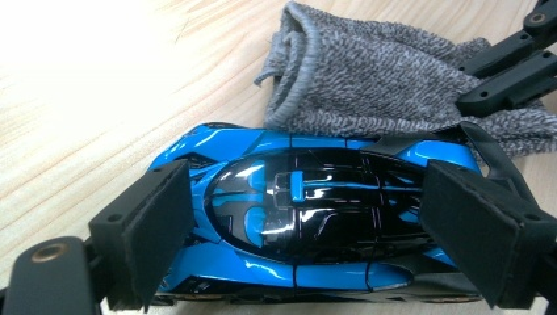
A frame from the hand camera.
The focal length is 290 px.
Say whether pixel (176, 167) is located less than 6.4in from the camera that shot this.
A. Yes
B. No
A.
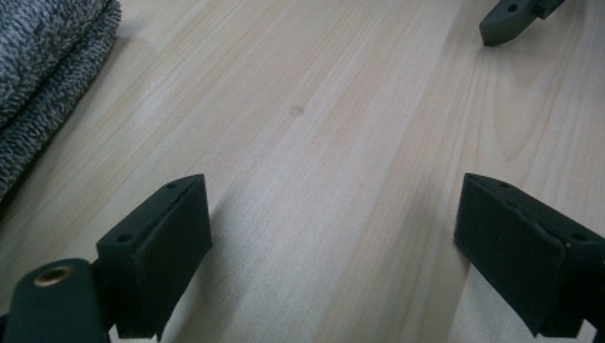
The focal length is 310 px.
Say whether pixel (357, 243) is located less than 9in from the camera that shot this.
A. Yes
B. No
A.
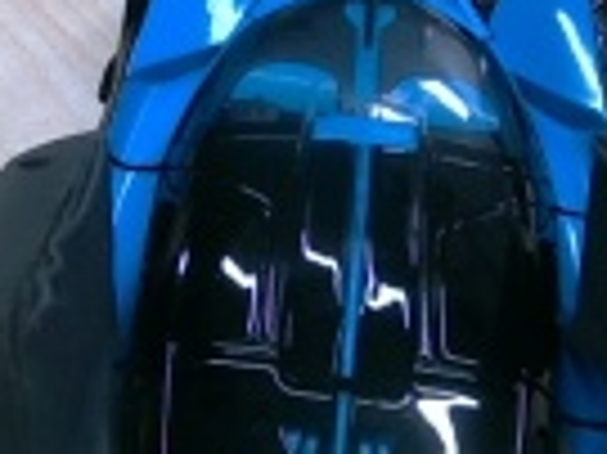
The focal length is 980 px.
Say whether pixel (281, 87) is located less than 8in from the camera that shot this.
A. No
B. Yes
B.
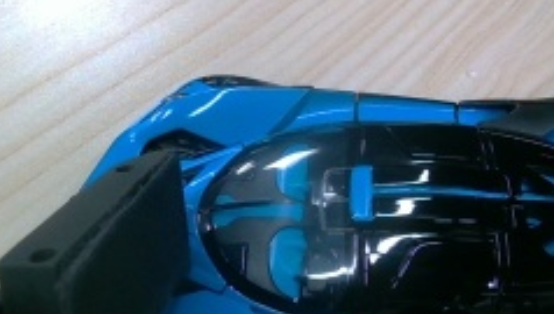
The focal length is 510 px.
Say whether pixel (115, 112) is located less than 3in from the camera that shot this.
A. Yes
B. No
B.
